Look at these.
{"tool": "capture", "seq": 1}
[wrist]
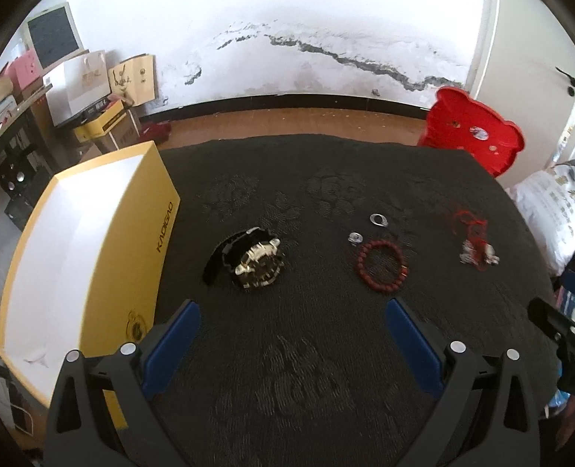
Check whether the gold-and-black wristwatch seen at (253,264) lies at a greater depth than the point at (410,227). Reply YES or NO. NO
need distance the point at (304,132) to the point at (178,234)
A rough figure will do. 114 cm
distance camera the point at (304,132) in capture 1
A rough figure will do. 123 cm
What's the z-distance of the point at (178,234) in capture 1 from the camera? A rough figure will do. 28 cm
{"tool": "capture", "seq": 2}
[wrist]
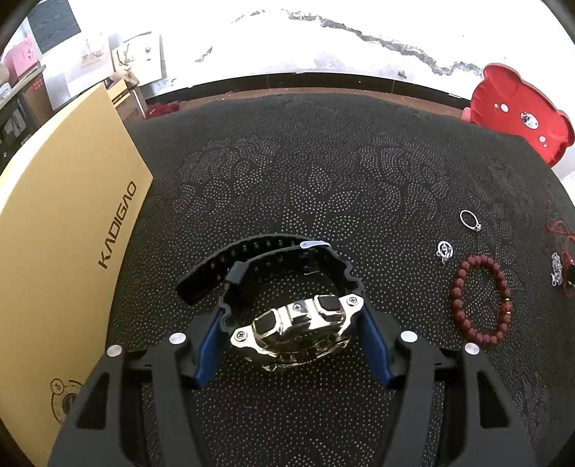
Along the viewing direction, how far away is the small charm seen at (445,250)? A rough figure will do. 14 cm
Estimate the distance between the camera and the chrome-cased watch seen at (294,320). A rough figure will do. 8 cm
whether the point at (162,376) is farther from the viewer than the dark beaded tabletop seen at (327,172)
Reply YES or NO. NO
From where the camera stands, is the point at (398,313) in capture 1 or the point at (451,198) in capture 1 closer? The point at (398,313) in capture 1
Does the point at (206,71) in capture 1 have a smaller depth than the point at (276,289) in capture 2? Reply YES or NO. NO
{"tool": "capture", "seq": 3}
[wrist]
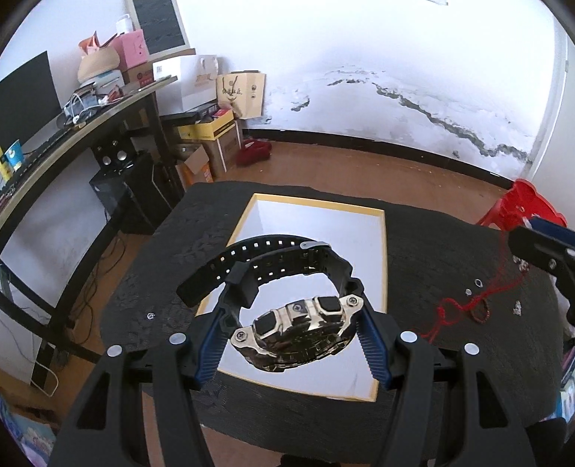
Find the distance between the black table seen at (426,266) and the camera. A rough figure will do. 42 cm
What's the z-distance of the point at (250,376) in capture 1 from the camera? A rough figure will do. 19 cm
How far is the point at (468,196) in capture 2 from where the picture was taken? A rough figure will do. 16 cm
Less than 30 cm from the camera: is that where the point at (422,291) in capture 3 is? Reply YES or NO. NO
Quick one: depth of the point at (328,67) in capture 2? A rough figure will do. 110 cm
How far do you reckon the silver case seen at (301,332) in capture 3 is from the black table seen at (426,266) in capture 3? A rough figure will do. 45 cm
